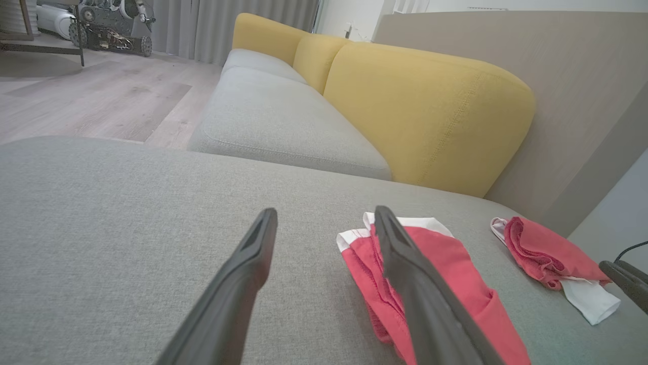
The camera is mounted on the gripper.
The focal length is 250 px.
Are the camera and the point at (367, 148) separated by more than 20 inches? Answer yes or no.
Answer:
yes
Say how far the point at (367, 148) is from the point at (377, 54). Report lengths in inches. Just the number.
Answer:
21.0
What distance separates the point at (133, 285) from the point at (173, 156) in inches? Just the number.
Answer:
9.8
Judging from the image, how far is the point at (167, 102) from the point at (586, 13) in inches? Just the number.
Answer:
79.0
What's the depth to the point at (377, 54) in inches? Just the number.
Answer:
41.2
